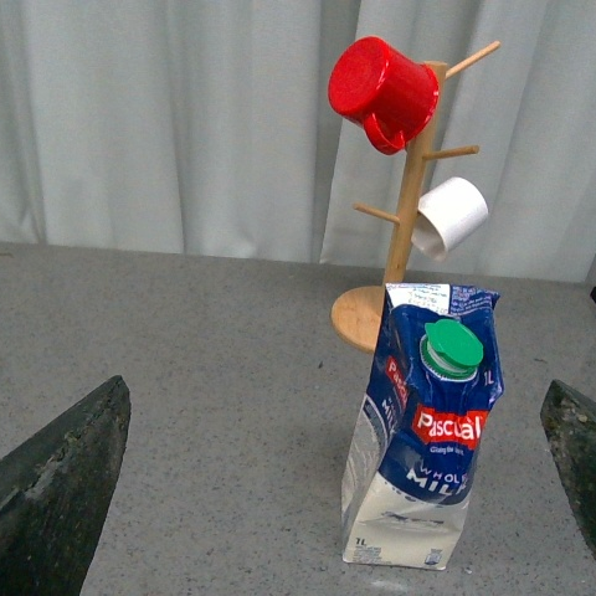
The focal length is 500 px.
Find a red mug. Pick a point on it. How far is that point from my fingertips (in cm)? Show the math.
Where the fingertips would meet: at (336, 395), depth ≈ 10.2 cm
Red mug: at (383, 88), depth ≈ 39.1 cm
Ahead = object depth - fingertip depth = 39.1 - 10.2 = 28.9 cm
Right of the fingertips ≈ 6.6 cm
Down from the fingertips ≈ -19.0 cm
Distance = sqrt(ahead^2 + right^2 + down^2) = sqrt(28.9^2 + 6.6^2 + (-19.0)^2) = 35.2 cm
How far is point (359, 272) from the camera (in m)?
0.696
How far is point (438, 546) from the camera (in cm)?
33.4
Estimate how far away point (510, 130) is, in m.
0.595
